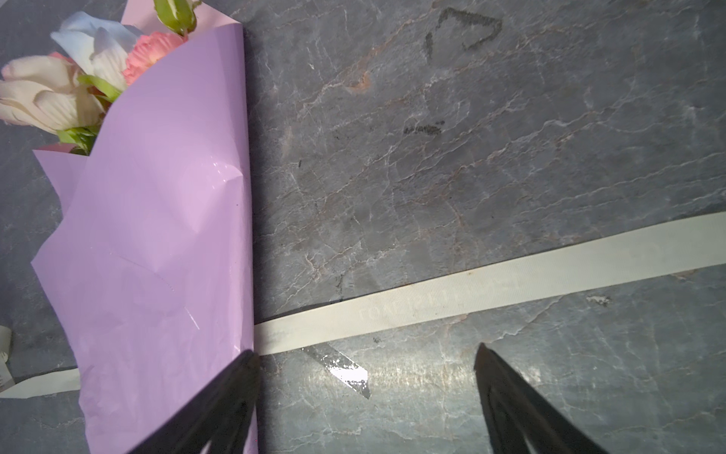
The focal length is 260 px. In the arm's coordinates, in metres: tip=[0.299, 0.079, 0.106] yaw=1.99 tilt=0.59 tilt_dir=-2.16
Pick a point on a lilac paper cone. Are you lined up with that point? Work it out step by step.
Lilac paper cone: pixel (142, 265)
Where the gripper would land: (408, 296)
Offset right in the picture ≈ -0.241 m
Offset up in the picture ≈ 0.014 m
Picture right, in the arm's axes = (cos(yaw), sin(yaw)) = (cos(1.99), sin(1.99)) = (-0.407, 0.913)
Picture up, in the arm's axes = (-sin(yaw), cos(yaw)) = (-0.913, -0.407)
Move = offset right × picture right + offset up × picture up = -0.241 × (-0.407, 0.913) + 0.014 × (-0.913, -0.407) = (0.085, -0.226) m
New position = tip + move = (0.299, 0.079) + (0.085, -0.226) = (0.384, -0.147) m
Distance to move = √(0.085² + (-0.226)²) = 0.241 m
Lined up (within 0.02 m)? 0.241 ≥ 0.02, so no
